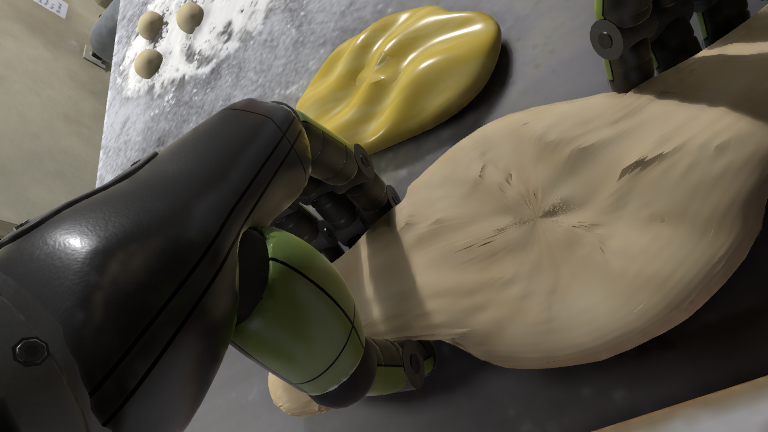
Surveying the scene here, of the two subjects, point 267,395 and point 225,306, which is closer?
point 225,306

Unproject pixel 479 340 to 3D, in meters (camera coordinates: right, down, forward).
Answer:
(0.033, 0.043, 0.155)

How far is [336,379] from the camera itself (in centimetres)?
11.5

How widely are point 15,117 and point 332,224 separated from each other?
1.657 metres

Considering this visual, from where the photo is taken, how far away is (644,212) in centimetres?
13.7

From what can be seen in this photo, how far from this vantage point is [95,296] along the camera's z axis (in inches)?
2.66

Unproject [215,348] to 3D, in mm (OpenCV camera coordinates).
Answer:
(-31, 25, 83)

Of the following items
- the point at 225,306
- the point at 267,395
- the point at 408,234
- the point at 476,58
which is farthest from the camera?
the point at 267,395

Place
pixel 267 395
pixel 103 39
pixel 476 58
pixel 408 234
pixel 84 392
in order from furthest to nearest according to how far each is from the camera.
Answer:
1. pixel 103 39
2. pixel 267 395
3. pixel 476 58
4. pixel 408 234
5. pixel 84 392

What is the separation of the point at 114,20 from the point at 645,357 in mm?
1794

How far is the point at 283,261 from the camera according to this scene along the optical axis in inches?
3.88

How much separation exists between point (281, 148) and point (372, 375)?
68mm

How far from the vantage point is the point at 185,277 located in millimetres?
78

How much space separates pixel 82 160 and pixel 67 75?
1.258ft

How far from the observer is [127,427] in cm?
6.7

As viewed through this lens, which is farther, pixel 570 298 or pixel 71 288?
pixel 570 298

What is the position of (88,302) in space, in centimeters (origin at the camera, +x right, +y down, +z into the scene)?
(-4.4, 1.3, 6.7)

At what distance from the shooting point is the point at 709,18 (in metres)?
0.152

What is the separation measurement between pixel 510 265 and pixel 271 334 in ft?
0.290

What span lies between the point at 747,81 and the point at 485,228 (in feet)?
0.279

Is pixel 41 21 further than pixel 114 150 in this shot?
Yes

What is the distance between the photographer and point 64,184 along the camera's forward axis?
1402mm

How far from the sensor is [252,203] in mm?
102
